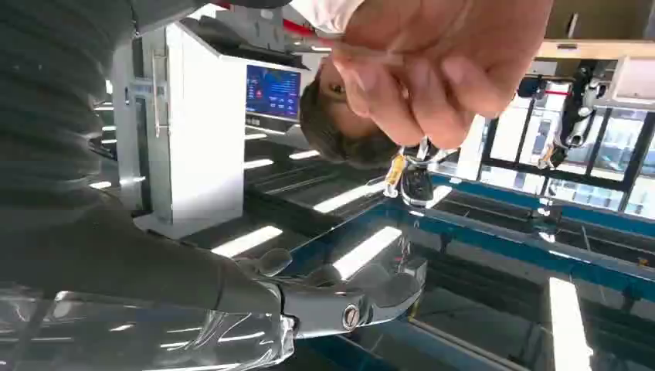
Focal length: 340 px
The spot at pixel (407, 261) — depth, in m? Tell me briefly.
In this image, the depth of the spot at pixel (407, 261) is roughly 2.091m.
